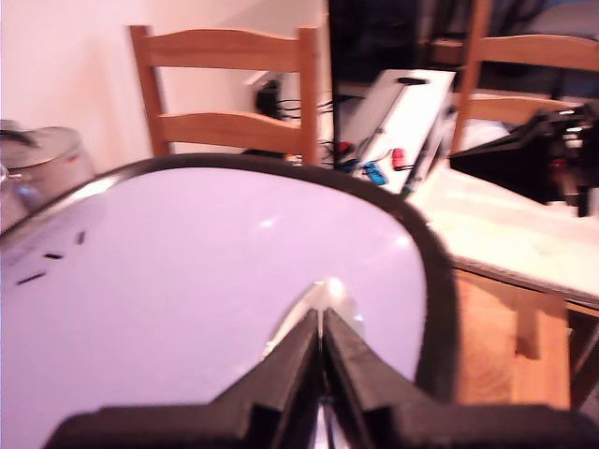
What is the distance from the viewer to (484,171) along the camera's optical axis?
1.341ft

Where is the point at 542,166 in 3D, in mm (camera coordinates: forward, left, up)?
(371, -208, 49)

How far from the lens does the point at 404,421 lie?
5.4cm

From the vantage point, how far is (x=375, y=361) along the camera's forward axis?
3.76 inches

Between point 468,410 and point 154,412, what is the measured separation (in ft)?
0.137

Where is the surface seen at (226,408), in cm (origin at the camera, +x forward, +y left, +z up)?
(5.8, 1.0, -2.5)

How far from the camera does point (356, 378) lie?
0.088m

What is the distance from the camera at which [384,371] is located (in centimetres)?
9.0

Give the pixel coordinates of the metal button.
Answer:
(340, 302)

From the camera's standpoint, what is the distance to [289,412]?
0.261ft

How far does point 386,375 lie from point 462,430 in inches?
1.46

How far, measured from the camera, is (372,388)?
0.275ft

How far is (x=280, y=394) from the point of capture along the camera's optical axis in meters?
0.082
